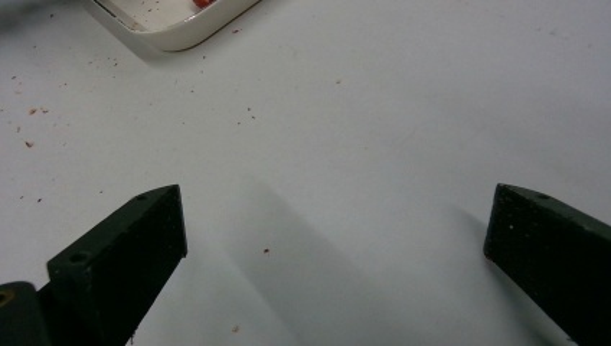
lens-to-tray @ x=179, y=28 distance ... 6.6 in
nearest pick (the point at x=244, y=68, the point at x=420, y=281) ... the point at x=420, y=281
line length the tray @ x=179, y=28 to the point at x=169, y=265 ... 5.4 in
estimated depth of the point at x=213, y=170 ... 5.3 in
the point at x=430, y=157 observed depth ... 4.7 in
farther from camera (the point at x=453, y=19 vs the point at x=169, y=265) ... the point at x=453, y=19
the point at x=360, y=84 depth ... 5.7 in
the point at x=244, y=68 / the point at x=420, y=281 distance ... 5.2 in
